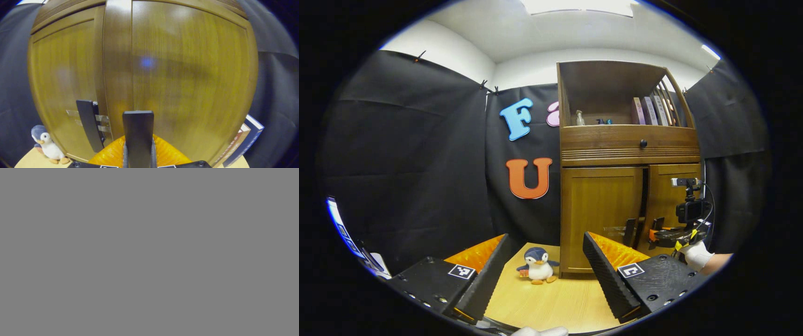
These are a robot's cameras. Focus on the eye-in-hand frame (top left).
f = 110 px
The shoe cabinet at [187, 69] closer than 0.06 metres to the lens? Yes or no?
no

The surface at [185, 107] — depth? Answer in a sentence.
The surface at [185, 107] lies at roughly 0.108 metres from the camera.

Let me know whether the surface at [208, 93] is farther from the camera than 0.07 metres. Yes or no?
yes

